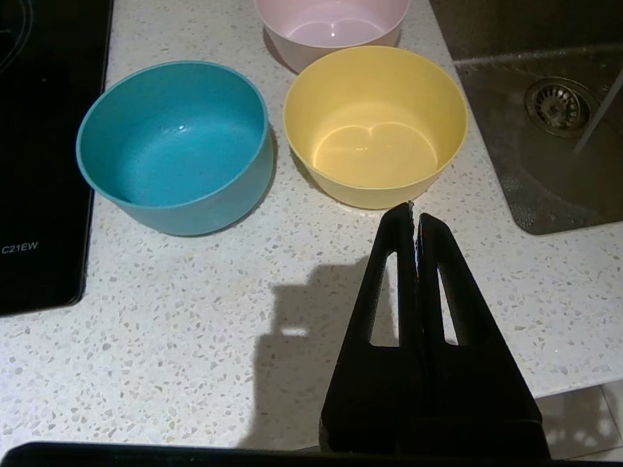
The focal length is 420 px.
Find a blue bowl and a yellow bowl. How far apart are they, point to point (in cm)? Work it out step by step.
Blue bowl: at (174, 143), depth: about 29.9 cm
Yellow bowl: at (374, 123), depth: about 31.5 cm
Difference in the image plane: about 14.4 cm
Depth difference = 31.5 - 29.9 = 1.6 cm
Straight-line distance = sqrt(difference in the image plane^2 + depth difference^2) = sqrt(14.4^2 + 1.6^2) = 14.5 cm
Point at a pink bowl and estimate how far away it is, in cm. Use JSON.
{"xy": [333, 23], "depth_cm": 36.9}
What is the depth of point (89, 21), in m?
0.36
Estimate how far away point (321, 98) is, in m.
0.29
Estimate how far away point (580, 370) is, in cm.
24.0
